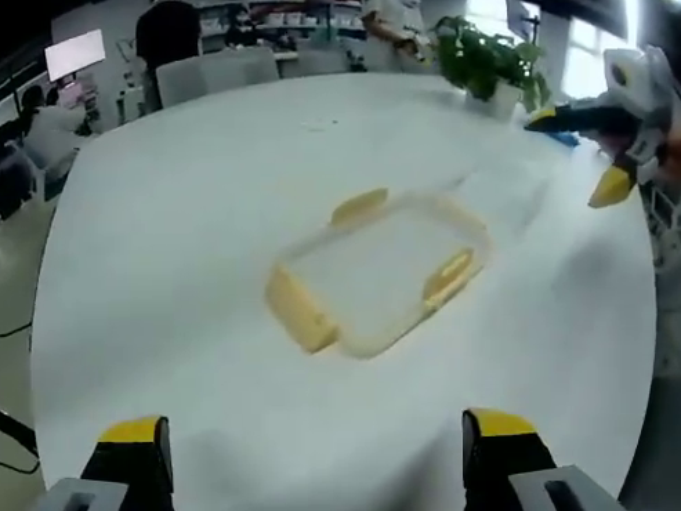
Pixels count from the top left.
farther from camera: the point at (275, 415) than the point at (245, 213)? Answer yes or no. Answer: no
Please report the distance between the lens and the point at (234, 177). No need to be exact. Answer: It's 13 inches away.
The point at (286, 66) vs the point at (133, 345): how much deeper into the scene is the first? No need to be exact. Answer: About 90 inches further away.
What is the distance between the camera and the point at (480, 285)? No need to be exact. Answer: It's 9 inches away.
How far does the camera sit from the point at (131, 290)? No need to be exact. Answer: I'd say 8 inches.
